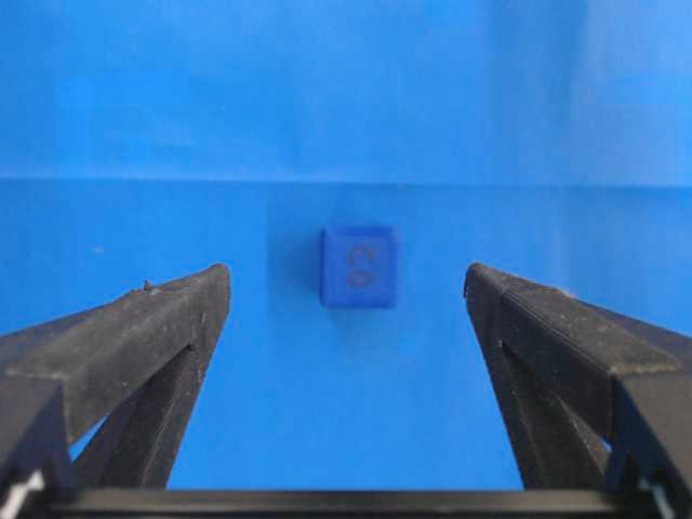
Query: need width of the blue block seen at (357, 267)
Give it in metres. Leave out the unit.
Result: 0.038
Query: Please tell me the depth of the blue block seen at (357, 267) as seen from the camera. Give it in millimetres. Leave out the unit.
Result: 339
